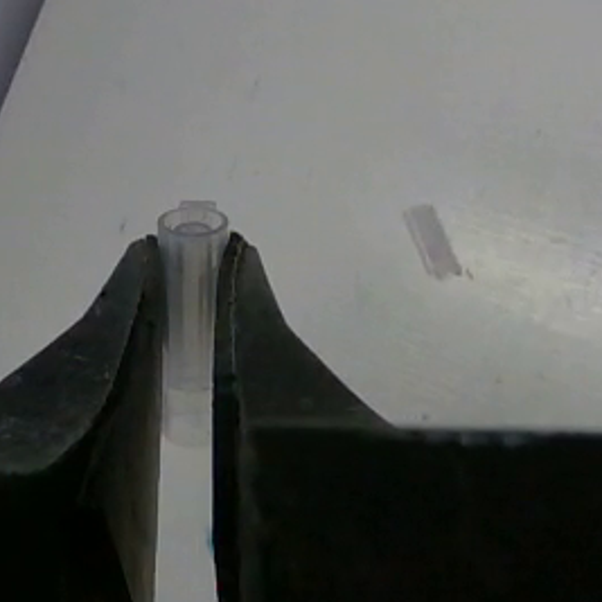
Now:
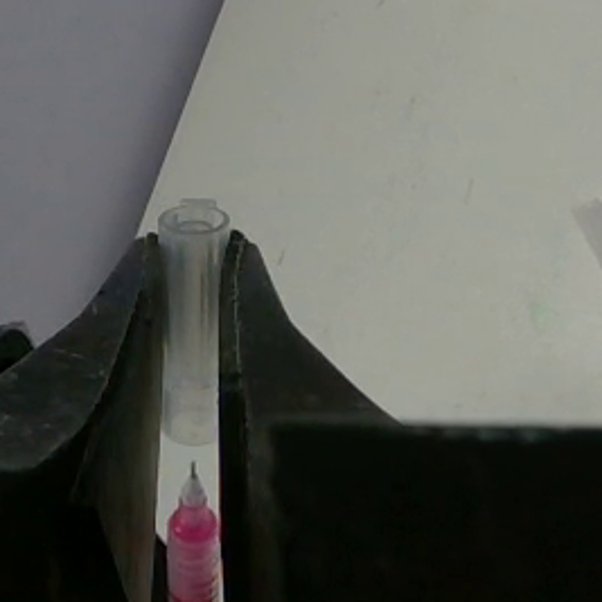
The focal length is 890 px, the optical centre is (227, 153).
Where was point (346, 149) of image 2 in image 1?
[188, 126]
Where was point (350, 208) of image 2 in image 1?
[191, 186]
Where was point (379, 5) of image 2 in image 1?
out of view
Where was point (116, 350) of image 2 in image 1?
on the gripper
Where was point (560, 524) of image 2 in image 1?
on the gripper
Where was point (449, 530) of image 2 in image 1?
on the gripper
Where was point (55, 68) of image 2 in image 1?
out of view
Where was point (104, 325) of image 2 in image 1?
on the gripper
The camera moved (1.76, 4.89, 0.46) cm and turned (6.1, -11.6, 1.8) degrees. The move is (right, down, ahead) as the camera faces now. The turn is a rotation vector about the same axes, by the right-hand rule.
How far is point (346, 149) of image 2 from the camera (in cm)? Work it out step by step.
In image 1: (188, 126)
Lens distortion: small
Without the rotation = (188, 126) rotated by (-6.1, 11.6, -1.8) degrees = (370, 220)
Disparity in y = 220 − 149 = 71 px
Pixels from centre = 220 − 153 = 67 px
Depth = (focal length × move down − pixels from centre × move ahead) ÷ disparity = (890 × 4.89 − 67 × 0.46) ÷ 71 = (4352.1 − 30.82) ÷ 71 = 4321.28 ÷ 71 = 60.9 cm
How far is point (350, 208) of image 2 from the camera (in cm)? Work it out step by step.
In image 1: (191, 186)
Lens distortion: small
Without the rotation = (191, 186) rotated by (-6.1, 11.6, -1.8) degrees = (376, 281)
Disparity in y = 281 − 208 = 73 px
Pixels from centre = 281 − 153 = 128 px
Depth = (focal length × move down − pixels from centre × move ahead) ÷ disparity = (890 × 4.89 − 128 × 0.46) ÷ 73 = (4352.1 − 58.88) ÷ 73 = 4293.22 ÷ 73 = 58.8 cm
